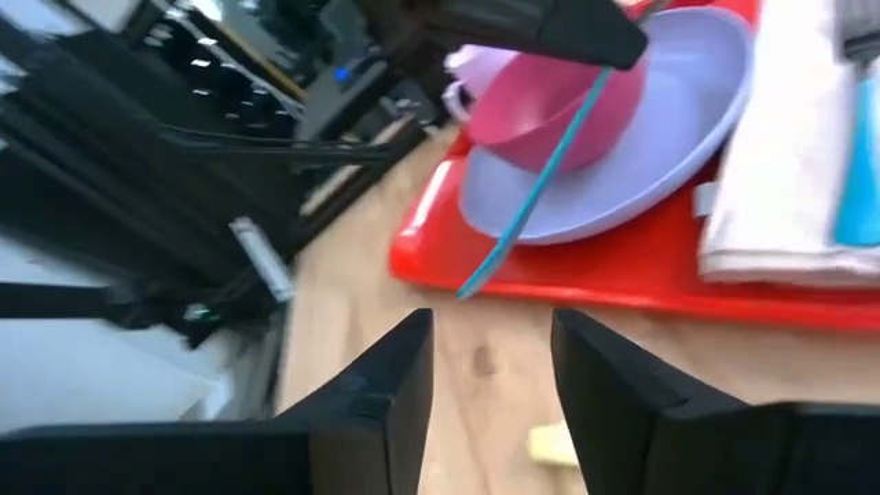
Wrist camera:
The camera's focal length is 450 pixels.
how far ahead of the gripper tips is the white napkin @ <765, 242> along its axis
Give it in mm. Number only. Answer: 122
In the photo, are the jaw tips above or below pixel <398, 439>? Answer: above
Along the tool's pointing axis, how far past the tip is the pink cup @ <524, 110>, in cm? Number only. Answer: 33.6
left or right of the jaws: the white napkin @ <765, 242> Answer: right
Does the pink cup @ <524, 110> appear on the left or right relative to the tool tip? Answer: right
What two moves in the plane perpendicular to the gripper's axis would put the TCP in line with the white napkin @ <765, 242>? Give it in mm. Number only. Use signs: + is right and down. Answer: 155, 23
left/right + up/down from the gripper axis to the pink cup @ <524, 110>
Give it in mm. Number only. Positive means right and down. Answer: 58, -31
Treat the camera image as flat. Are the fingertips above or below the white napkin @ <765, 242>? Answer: below
